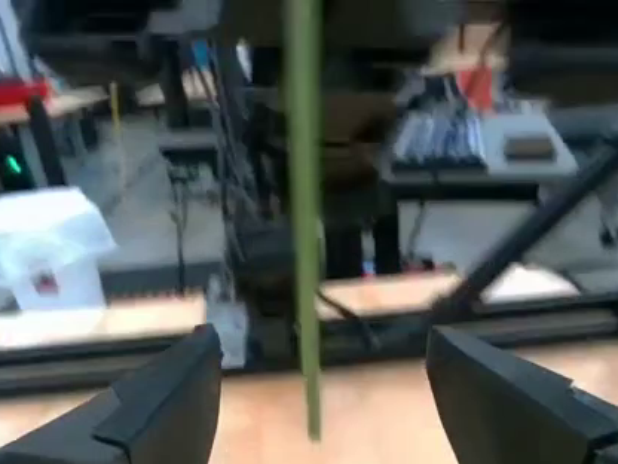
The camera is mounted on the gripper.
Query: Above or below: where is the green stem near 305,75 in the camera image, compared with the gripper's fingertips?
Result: above
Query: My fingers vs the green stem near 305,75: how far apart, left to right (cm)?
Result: 0.3 left
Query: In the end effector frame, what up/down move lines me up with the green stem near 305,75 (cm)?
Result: 6.2 up
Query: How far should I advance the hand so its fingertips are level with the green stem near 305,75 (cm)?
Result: 6.7
